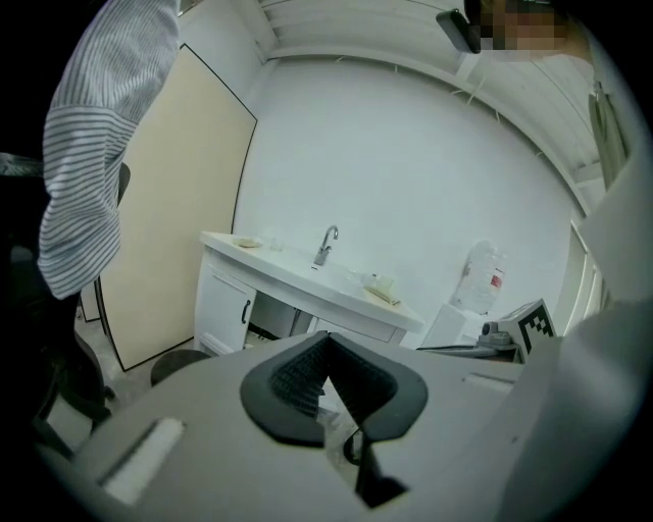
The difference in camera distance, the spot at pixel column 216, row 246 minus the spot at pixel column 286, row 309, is -499 millimetres.
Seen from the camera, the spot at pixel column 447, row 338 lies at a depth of 727 millimetres.
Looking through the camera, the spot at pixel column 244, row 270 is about 598 millimetres away.
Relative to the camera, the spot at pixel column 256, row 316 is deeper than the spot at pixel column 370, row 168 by 194 millimetres.
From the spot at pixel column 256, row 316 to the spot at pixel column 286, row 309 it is 279 millimetres.
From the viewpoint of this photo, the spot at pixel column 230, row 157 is 901 millimetres away.
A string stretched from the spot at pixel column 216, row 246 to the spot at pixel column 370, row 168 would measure 1010 millimetres.
